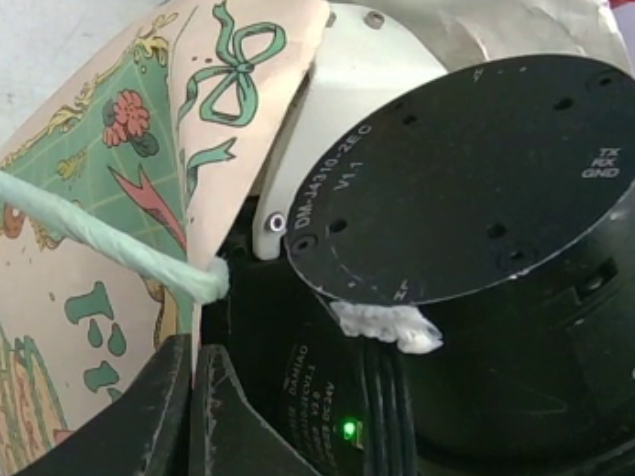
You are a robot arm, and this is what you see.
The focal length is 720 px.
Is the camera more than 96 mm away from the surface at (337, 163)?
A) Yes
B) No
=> A
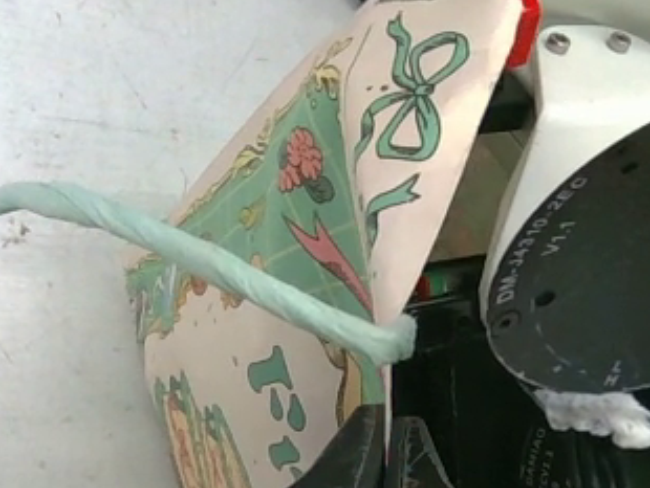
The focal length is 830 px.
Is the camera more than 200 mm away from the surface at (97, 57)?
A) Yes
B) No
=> A
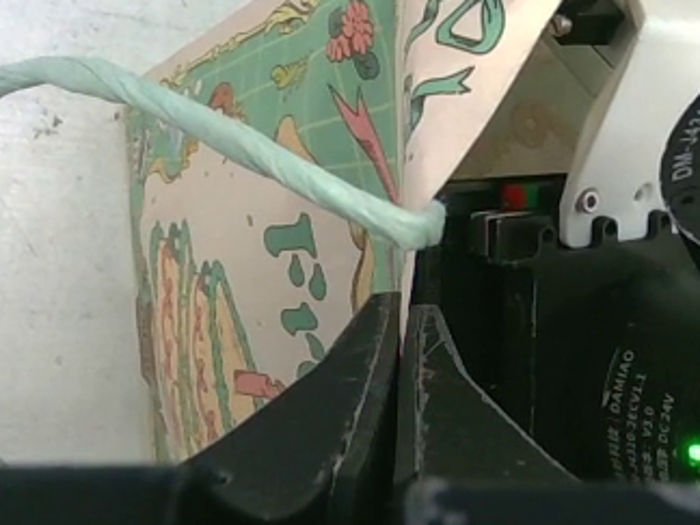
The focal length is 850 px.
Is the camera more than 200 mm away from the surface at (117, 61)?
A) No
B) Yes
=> B
